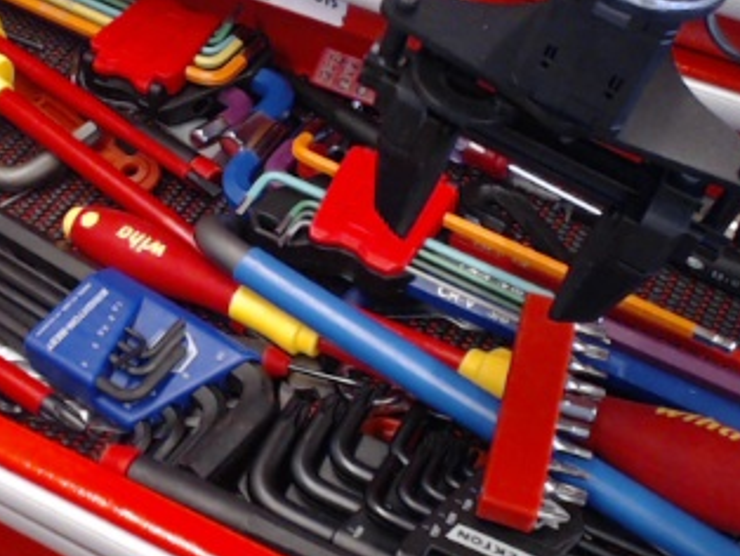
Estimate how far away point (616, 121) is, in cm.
32.9
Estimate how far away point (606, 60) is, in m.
0.319
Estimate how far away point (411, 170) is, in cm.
36.7
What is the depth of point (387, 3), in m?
0.349
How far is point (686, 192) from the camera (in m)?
0.343
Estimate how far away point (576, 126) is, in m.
0.334
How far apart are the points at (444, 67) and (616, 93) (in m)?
0.047
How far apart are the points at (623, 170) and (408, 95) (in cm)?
5.6
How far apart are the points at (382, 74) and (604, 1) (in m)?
0.075
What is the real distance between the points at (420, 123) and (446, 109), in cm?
0.8
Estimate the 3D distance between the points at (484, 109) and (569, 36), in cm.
4.2
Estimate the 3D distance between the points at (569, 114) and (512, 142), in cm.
2.5
